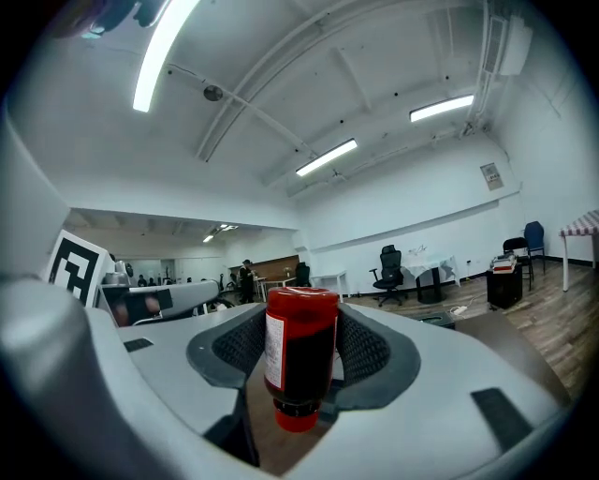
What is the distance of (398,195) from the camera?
2.988 m

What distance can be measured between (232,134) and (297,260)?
4.016m

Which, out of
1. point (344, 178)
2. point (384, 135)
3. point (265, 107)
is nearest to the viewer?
point (265, 107)

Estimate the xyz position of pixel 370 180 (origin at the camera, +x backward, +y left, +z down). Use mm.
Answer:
(-3390, -1812, -1470)

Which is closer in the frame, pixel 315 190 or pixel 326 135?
pixel 326 135

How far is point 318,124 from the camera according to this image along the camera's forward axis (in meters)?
2.338

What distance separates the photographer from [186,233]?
6009mm

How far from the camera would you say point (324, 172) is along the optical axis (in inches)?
147.59

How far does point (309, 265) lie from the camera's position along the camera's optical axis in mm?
4420

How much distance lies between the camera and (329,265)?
162.74 inches

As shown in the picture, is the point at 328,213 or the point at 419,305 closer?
the point at 419,305

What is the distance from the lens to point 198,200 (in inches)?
88.56

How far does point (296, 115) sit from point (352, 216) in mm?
2713

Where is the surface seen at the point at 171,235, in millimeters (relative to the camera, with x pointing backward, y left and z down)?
(-5490, 6262, -29)

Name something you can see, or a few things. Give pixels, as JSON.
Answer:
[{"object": "small red-capped dark bottle", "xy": [299, 352]}]

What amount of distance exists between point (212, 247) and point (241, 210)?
515.8cm

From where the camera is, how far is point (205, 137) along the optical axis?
1997mm

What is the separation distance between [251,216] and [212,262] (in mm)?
5151
